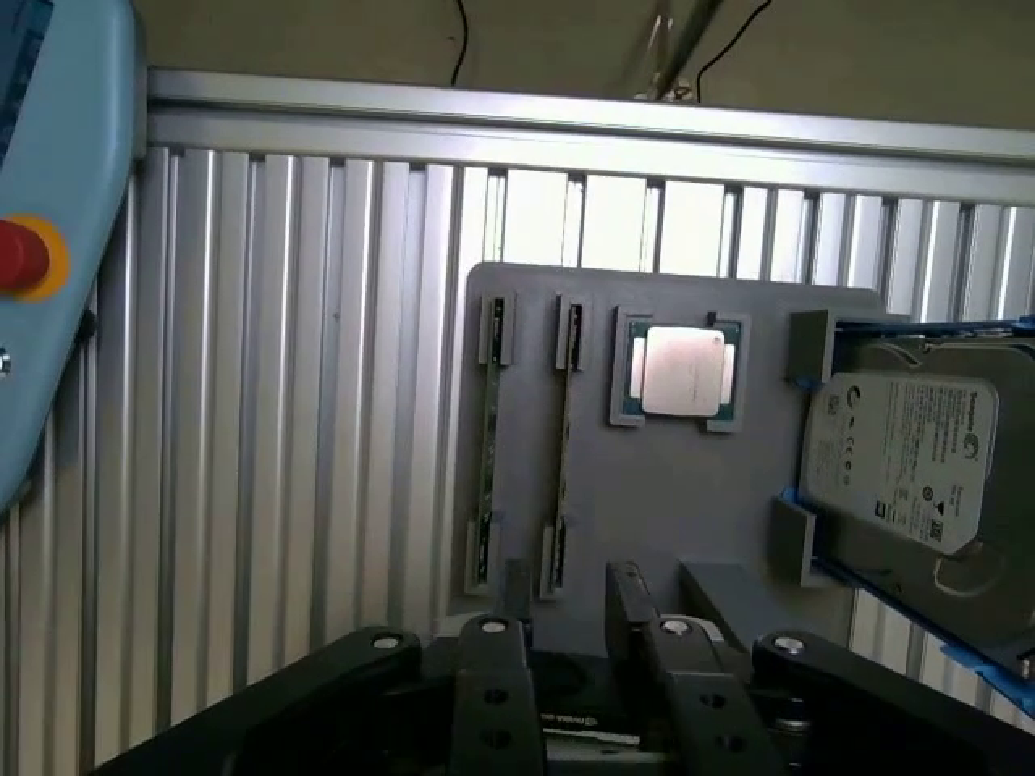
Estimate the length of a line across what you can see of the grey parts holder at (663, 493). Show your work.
Real span ≈ 17.1 cm
Opposite edges: (458, 452), (795, 475)
Span in pixels = sqrt((795 - 458)^2 + (475 - 452)^2) = 338 px
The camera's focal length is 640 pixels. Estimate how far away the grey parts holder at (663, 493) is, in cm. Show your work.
Distance from the camera = focal length * real span / span in pixels = 640 * 17.1 / 338 = 32.4 cm
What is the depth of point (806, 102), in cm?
114.7
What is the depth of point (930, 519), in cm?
22.1
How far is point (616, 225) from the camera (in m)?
0.32
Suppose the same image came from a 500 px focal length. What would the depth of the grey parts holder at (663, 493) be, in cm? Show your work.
Distance from the camera = focal length * real span / span in pixels = 500 * 17.1 / 338 = 25.3 cm
